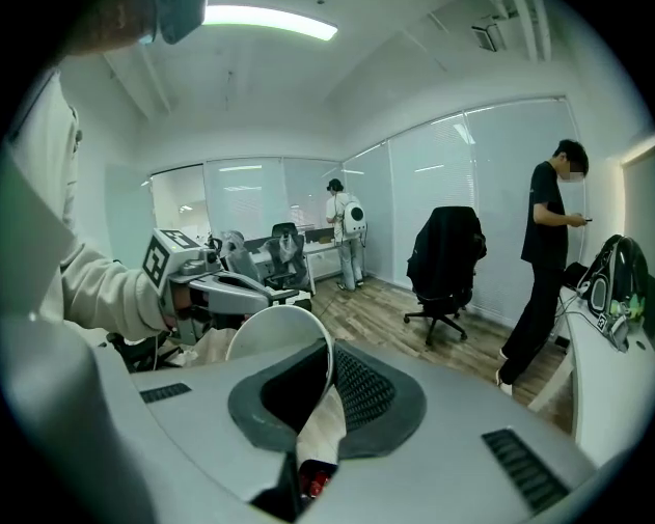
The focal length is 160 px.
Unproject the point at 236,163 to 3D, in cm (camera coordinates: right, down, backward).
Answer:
(-134.6, -143.9, -189.3)

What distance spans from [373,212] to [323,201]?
899 mm

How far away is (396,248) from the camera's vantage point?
7.266 feet

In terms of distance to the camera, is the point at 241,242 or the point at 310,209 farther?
the point at 310,209

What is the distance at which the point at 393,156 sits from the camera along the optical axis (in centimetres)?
177.9

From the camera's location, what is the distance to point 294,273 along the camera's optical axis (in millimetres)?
2066

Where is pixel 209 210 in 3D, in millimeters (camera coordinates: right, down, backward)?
(-1686, -737, -1875)

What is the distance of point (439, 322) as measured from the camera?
139.2cm

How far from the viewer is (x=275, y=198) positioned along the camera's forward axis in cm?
229.8

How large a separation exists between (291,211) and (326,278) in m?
1.418

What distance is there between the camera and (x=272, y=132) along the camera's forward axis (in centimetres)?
196.8

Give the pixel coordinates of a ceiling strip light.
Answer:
(271, 20)

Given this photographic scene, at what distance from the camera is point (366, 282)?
8.565ft

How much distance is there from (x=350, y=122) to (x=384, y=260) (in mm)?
2451

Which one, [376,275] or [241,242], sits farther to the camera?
[376,275]

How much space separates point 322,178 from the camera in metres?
2.563

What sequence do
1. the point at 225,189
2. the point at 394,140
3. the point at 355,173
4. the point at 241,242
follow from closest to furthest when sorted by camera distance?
1. the point at 241,242
2. the point at 394,140
3. the point at 225,189
4. the point at 355,173

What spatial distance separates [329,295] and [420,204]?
179.9 cm
